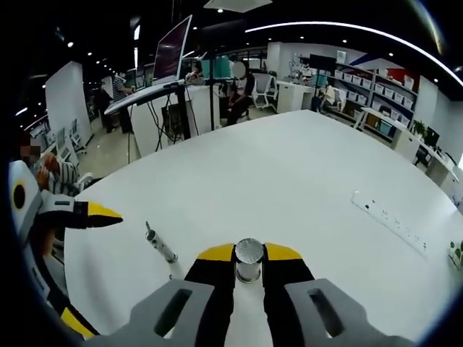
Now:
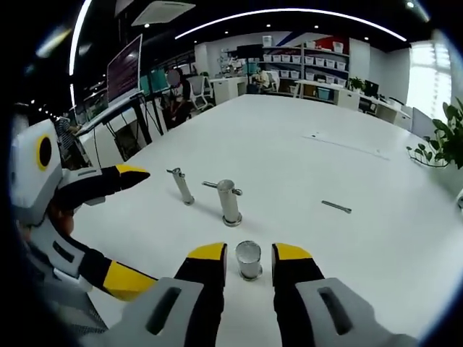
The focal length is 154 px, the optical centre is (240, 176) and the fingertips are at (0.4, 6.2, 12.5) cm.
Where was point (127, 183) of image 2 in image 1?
[98, 223]
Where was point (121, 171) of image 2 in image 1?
[90, 213]
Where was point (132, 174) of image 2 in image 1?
[101, 217]
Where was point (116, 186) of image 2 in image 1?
[87, 223]
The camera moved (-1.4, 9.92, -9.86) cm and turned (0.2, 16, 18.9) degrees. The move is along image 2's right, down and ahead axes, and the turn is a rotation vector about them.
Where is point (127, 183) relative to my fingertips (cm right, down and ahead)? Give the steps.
Same point in image 1: (98, 223)
Lens distortion: too large to triangulate
Depth by eye ≈ 16.3 cm
Right of the camera ≈ -15.0 cm
Down from the camera ≈ 0.9 cm
From the fingertips = (right, down, depth) - fingertips = (-15.0, 0.9, 16.3) - (0.4, 6.2, 12.5) = (-15.4, -5.3, 3.8) cm
Is that point where the fingertips would close? no
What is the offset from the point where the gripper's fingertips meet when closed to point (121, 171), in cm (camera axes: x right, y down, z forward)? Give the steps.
Same point in image 1: (90, 213)
Lens distortion: too large to triangulate
Depth by eye ≈ 15.3 cm
Right of the camera ≈ -15.2 cm
Down from the camera ≈ -0.7 cm
From the fingertips = (right, down, depth) - fingertips = (-15.2, -0.7, 15.3) - (0.4, 6.2, 12.5) = (-15.6, -6.9, 2.8) cm
Is that point where the fingertips would close? no
